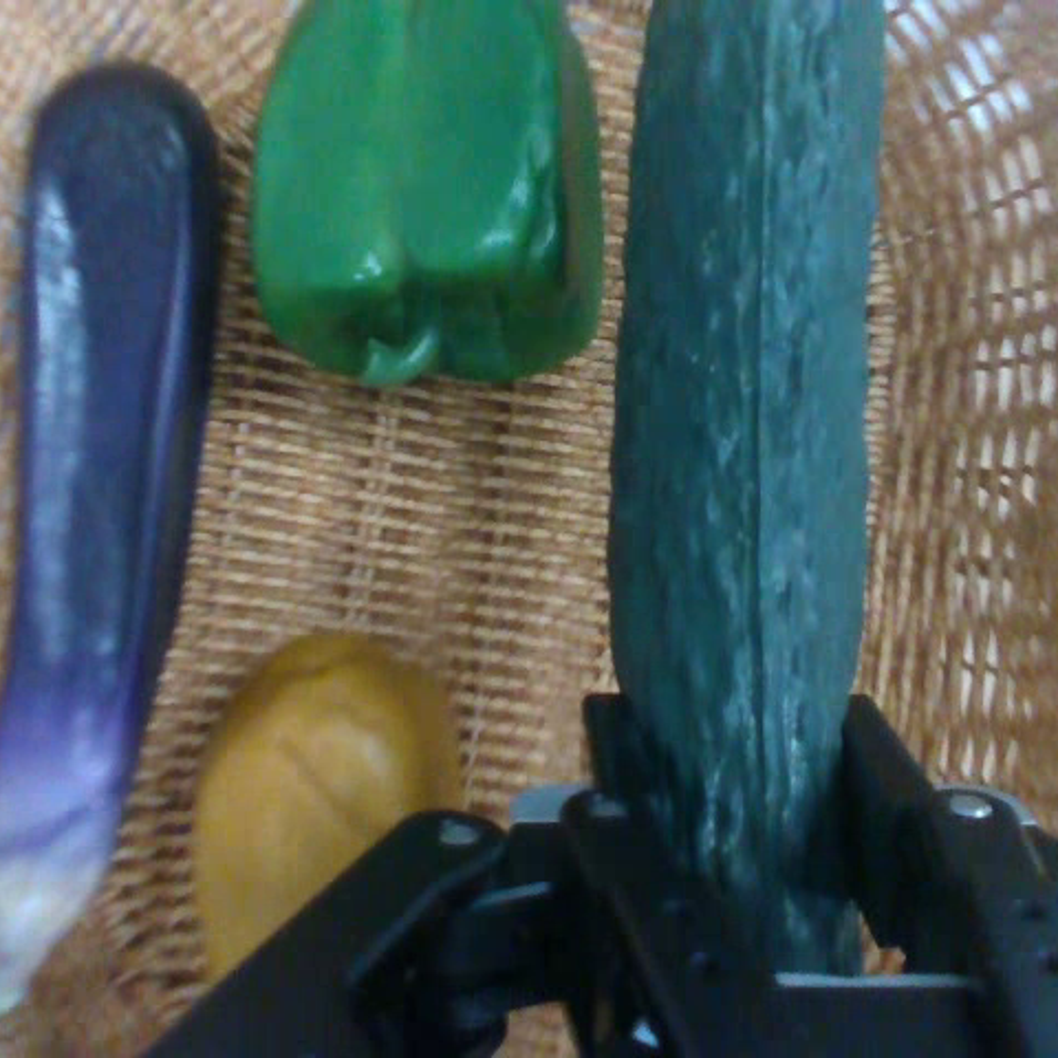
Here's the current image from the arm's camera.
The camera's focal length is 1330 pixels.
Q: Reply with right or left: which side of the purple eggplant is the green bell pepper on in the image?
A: right
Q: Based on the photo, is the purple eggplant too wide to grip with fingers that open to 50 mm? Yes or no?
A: no
